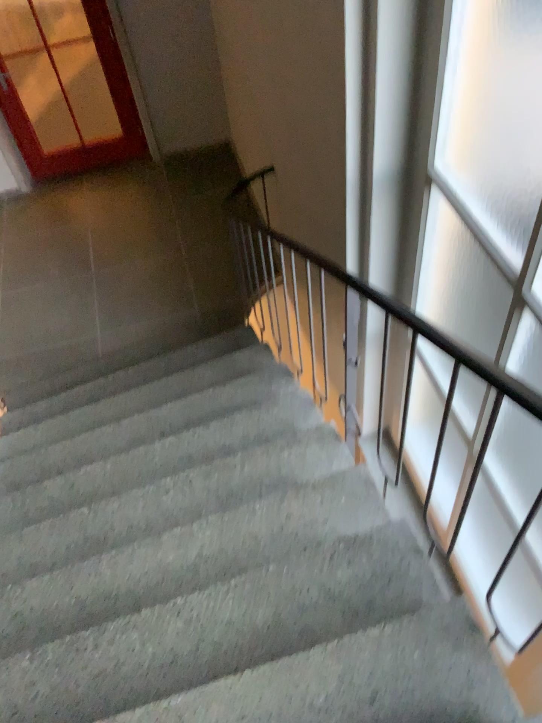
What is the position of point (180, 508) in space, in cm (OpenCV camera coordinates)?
(-33, 58, 224)

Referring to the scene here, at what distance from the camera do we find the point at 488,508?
2.16m

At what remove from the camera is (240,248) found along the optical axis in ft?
11.4

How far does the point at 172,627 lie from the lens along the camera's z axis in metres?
1.80

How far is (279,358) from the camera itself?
318 centimetres

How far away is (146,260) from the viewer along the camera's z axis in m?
4.68

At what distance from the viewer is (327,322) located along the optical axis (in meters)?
3.49

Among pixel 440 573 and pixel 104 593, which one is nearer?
pixel 440 573

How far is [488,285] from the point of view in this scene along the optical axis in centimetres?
184

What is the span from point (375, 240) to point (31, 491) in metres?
1.87

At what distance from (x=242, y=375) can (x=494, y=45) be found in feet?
6.04

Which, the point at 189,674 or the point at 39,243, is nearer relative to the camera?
the point at 189,674

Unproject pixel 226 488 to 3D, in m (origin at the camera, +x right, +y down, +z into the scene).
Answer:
(-0.17, 0.52, 2.32)

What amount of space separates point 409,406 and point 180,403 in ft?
3.87

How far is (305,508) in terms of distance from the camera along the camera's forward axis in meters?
2.17

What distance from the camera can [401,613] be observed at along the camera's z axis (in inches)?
65.6

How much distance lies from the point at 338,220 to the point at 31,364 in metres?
2.50

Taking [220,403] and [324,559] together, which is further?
[220,403]

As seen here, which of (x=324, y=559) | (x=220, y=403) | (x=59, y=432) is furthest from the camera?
(x=59, y=432)

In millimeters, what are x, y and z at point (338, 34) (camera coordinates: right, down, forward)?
(228, -1055, 1976)

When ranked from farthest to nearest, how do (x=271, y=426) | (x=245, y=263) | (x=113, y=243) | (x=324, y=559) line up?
(x=113, y=243), (x=245, y=263), (x=271, y=426), (x=324, y=559)

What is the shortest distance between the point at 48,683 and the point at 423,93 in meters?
2.16

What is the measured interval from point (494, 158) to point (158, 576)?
1.69 meters
